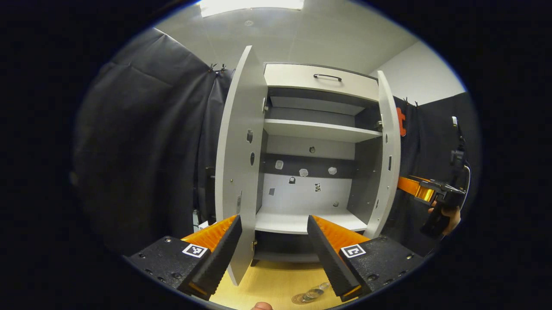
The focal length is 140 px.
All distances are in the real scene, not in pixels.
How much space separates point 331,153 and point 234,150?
591 mm

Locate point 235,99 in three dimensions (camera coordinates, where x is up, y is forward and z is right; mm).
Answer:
(114, 211, -68)

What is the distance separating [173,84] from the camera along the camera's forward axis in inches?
16.75

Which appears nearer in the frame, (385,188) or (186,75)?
(385,188)

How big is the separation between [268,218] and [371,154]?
555 millimetres

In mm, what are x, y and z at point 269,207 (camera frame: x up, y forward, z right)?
(-303, 684, -31)

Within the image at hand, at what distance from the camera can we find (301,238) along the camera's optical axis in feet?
1.979

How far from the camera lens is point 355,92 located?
41.0 centimetres

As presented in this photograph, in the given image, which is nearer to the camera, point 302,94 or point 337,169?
point 302,94

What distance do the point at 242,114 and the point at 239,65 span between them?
119mm

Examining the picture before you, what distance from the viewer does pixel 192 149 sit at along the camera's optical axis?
0.668 meters

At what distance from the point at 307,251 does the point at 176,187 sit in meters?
0.750

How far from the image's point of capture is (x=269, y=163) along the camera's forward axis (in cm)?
72.6

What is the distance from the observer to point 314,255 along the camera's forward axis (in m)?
0.442

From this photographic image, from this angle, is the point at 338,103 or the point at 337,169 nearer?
the point at 338,103

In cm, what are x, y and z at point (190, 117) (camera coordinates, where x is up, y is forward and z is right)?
(24.9, 62.4, -46.2)

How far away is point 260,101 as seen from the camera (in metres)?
0.384

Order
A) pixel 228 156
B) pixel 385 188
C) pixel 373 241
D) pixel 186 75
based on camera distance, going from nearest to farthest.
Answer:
pixel 373 241 < pixel 228 156 < pixel 385 188 < pixel 186 75

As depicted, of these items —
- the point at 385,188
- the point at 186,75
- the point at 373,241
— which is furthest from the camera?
the point at 186,75

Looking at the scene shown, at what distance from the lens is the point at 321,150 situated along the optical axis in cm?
70.1

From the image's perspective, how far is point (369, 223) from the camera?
376mm

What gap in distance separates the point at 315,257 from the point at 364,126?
73.1 centimetres

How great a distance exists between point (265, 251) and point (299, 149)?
23.82 inches
